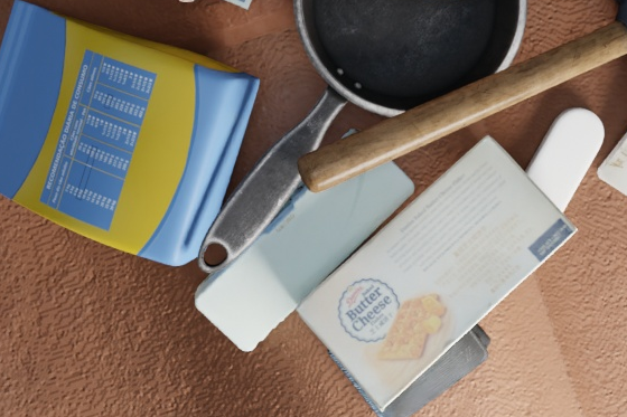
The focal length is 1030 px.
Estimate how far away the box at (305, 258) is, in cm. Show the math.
Edges: (218, 329), (392, 163)
Real size ≈ 19.8 cm
Size in the image = √((392 - 218)² + (329 - 163)²) = 240 px
Distance from the camera = focal length × real size / size in the image = 1030 × 19.8 / 240 = 85.0 cm
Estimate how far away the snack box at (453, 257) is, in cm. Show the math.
Edges: (340, 365), (535, 184)
Real size ≈ 21.2 cm
Size in the image = √((535 - 340)² + (365 - 184)²) = 266 px
Distance from the camera = focal length × real size / size in the image = 1030 × 21.2 / 266 = 82.1 cm
